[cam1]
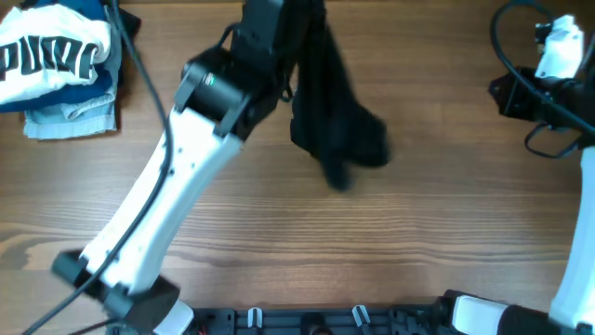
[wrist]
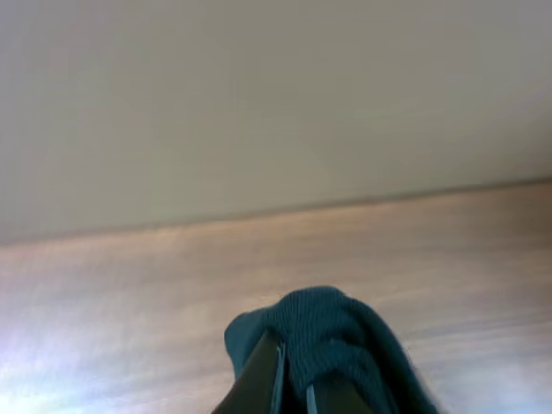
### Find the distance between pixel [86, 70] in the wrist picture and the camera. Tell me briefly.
Somewhere near 36.5 centimetres.

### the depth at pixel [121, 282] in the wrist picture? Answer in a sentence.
It's roughly 53.7 centimetres from the lens.

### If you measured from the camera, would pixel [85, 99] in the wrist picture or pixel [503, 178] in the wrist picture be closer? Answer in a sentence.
That would be pixel [85, 99] in the wrist picture.

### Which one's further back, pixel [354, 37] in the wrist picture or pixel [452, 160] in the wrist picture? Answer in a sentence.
I think pixel [452, 160] in the wrist picture.

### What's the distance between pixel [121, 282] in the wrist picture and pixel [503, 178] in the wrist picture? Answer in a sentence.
I get 64.3 centimetres.

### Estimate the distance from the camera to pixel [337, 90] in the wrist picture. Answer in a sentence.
I'd say 42.6 centimetres.

